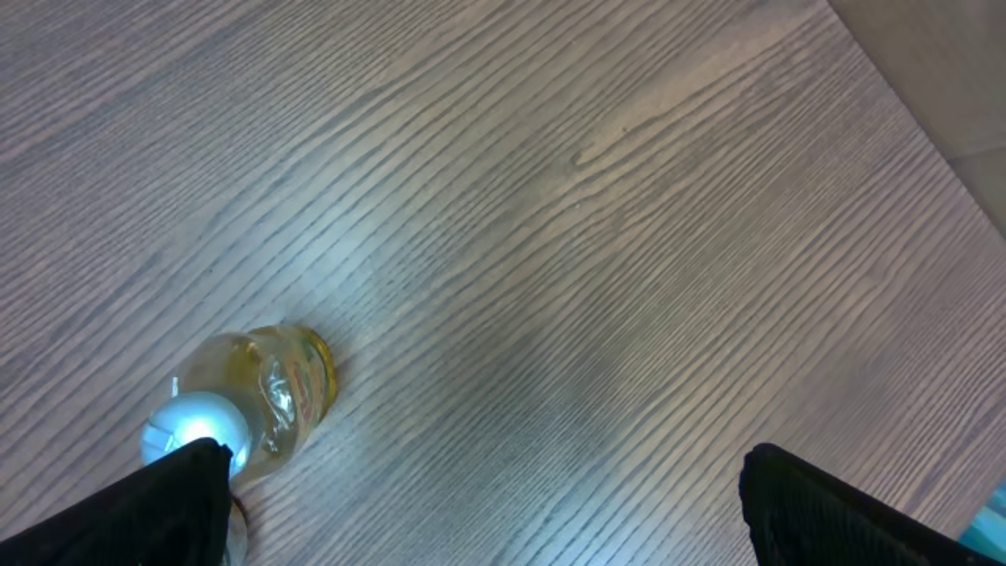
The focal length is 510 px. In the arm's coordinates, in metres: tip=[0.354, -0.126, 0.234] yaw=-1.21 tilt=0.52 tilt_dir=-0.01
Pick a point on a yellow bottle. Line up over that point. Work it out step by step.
Yellow bottle: at (258, 392)
Going straight down, the gripper lands at: (422, 353)
Offset right in the image ≈ -0.068 m
Offset up in the image ≈ -0.002 m
Image right, in the arm's axes = (cos(yaw), sin(yaw)) = (cos(-1.21), sin(-1.21)) = (0.353, -0.936)
Image up, in the arm's axes = (-sin(yaw), cos(yaw)) = (0.936, 0.353)
Move = offset right × image right + offset up × image up = -0.068 × (0.353, -0.936) + (-0.002) × (0.936, 0.353) = (-0.026, 0.063) m
Target = tip + move = (0.354, -0.126) + (-0.026, 0.063) = (0.328, -0.063) m
Distance to move = √((-0.026)² + 0.063²) = 0.068 m
Already lined up (within 0.02 m)? 0.068 ≥ 0.02, so no
